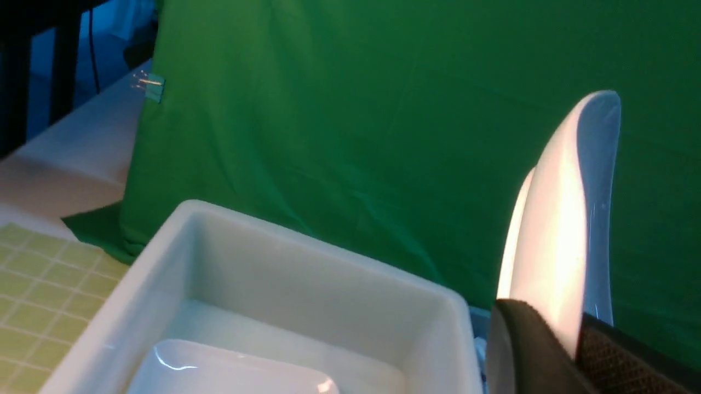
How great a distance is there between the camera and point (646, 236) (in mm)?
677

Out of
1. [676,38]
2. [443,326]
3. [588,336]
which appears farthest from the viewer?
[443,326]

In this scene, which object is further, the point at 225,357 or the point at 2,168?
the point at 2,168

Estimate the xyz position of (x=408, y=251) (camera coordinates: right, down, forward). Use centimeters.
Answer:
(8.1, 7.0, 71.6)

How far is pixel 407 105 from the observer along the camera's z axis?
23.84 inches

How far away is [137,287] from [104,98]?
71.2cm

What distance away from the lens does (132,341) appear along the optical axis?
0.542 metres

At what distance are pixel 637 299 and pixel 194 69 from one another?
2.272ft

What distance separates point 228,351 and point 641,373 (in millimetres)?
586

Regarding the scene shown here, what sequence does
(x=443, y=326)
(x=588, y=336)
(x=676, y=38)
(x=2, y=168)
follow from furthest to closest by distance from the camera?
(x=2, y=168) → (x=443, y=326) → (x=676, y=38) → (x=588, y=336)

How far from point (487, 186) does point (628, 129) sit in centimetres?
17.8

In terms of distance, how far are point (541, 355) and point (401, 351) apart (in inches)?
25.27

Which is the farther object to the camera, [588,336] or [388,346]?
[388,346]

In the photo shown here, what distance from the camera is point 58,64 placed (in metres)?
1.055

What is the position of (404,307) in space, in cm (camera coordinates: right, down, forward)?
(7.0, 14.1, 66.5)

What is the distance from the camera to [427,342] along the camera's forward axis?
0.674m

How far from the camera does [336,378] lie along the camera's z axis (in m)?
0.682

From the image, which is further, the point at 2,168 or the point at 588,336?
the point at 2,168

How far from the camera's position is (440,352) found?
0.630 meters

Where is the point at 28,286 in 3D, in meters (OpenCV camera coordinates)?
(-0.415, 0.107, 0.635)

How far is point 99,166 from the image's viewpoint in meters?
0.886

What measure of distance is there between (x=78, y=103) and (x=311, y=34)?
30.61 inches

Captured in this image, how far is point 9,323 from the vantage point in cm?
58.5
